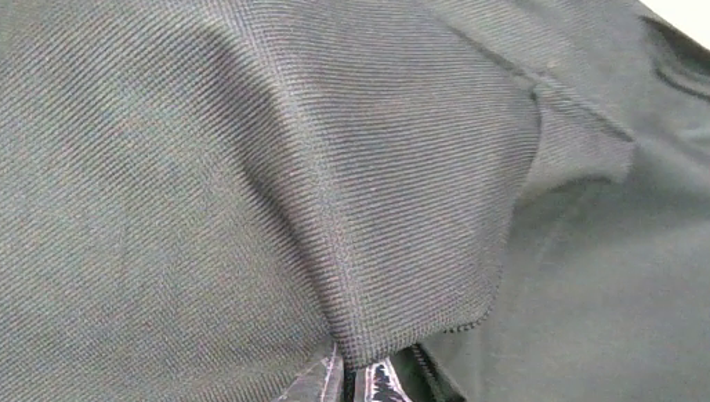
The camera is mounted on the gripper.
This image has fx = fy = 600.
depth separation point (326,154) to point (544,25): 67 mm
point (427,155) vs point (589,326) closest: Point (427,155)
point (421,181) depth (from camera): 142 mm
point (187,236) observed depth: 133 mm
spatial distance point (162,149) to point (427,155): 61 mm
